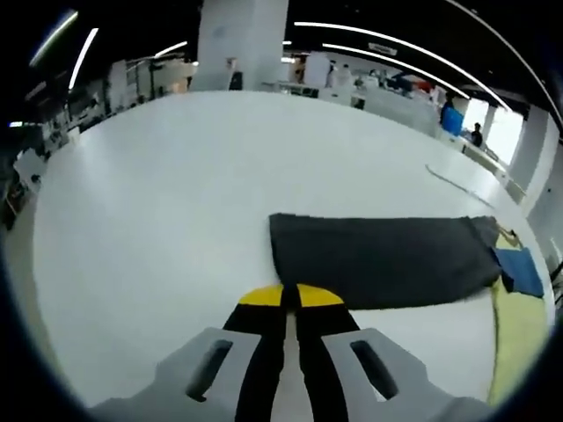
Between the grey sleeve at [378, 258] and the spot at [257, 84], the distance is 2.74 m.
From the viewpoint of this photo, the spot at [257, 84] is 2.19 m away.
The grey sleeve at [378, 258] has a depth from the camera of 0.15 m.
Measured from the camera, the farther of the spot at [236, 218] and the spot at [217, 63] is the spot at [217, 63].
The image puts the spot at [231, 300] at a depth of 0.12 m.
